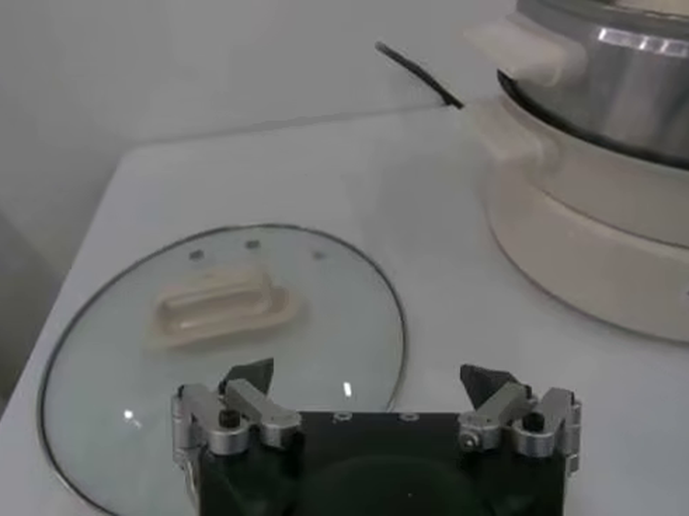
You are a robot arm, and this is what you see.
Operator: Is the spot at pixel (404, 206) farther from the camera than the spot at pixel (208, 105), or is it the other way around?
Robot: the spot at pixel (208, 105)
Operator: What distance separates the spot at pixel (404, 206) from the spot at pixel (208, 105)?
Robot: roughly 30.1 cm
Operator: From the camera, how far is the spot at pixel (677, 497)?
Robot: roughly 26.4 cm
Operator: What's the camera's distance to the spot at pixel (107, 297)?
Robot: roughly 40.1 cm
